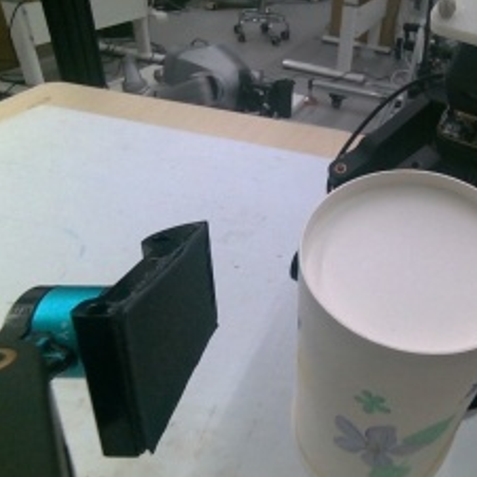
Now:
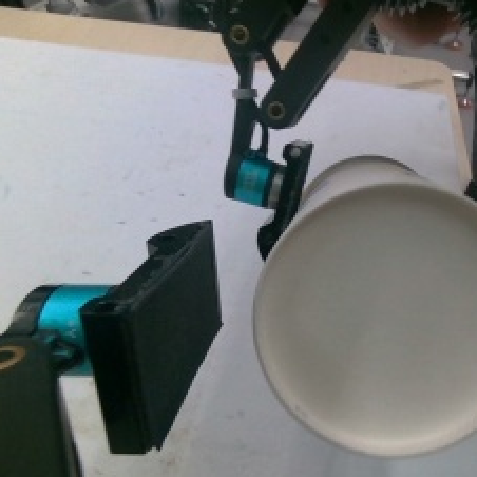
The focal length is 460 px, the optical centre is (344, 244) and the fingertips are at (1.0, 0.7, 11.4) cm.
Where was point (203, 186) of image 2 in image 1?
[256, 260]
